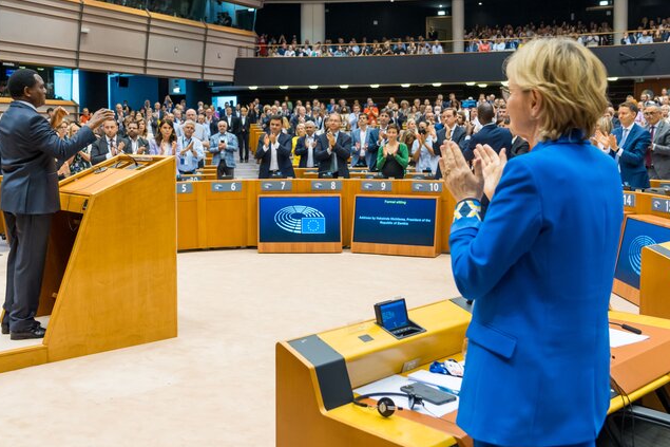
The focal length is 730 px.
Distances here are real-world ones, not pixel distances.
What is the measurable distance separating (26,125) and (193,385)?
1891mm

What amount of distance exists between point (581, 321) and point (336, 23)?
30.5 m

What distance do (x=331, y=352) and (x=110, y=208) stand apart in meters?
2.97

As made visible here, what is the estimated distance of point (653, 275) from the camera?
4618mm

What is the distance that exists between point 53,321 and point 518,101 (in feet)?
12.5

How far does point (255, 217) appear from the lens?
31.6 feet

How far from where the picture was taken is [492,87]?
1040 inches

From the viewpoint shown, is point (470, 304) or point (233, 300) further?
point (233, 300)

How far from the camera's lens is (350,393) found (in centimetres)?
225

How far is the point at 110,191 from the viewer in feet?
15.8

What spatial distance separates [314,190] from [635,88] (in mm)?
20145

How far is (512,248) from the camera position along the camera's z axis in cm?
156

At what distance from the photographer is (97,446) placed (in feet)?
11.2

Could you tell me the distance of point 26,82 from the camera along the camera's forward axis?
4541 millimetres

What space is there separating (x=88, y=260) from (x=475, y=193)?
11.5 ft

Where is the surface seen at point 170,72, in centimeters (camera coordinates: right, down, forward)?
(-537, -492, 2360)

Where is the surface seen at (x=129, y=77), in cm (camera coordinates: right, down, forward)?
(-703, -497, 2466)

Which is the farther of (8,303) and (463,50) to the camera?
(463,50)

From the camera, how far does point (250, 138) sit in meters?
20.7

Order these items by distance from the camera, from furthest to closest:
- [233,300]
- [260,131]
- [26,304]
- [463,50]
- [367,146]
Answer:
[463,50], [260,131], [367,146], [233,300], [26,304]

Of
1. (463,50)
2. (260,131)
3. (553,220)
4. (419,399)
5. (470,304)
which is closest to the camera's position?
(553,220)

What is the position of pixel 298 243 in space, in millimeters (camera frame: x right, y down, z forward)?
(-475, 258, 9314)

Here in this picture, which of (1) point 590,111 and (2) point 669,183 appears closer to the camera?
(1) point 590,111
